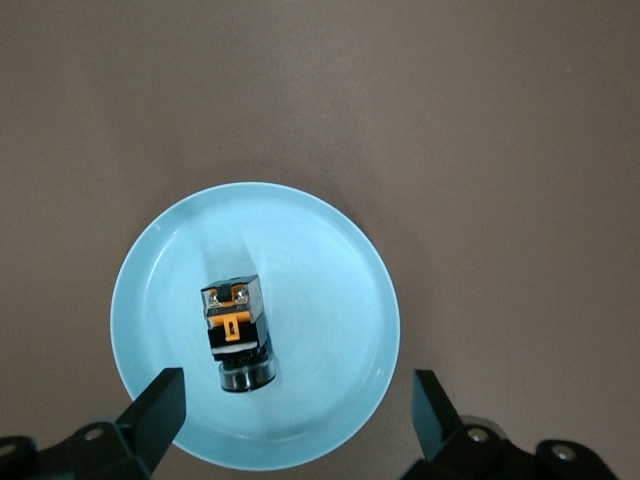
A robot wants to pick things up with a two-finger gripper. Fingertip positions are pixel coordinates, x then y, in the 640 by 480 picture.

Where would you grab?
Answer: [[205, 336], [282, 321]]

